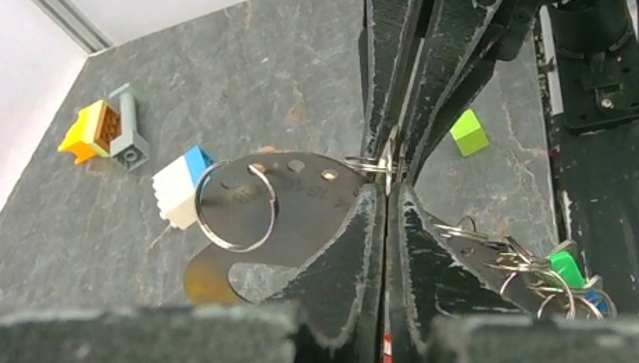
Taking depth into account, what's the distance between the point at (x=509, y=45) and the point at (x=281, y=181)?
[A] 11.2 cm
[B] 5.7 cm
A
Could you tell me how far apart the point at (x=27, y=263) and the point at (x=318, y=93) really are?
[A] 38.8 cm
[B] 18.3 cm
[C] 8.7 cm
A
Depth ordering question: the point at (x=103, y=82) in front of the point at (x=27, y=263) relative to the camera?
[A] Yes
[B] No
B
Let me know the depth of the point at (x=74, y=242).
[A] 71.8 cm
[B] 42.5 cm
A
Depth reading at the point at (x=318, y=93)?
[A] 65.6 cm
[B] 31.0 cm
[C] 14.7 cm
A
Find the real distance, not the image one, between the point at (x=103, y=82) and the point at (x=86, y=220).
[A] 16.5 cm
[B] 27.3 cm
B
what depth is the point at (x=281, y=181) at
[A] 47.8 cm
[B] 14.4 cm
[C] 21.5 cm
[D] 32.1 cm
B
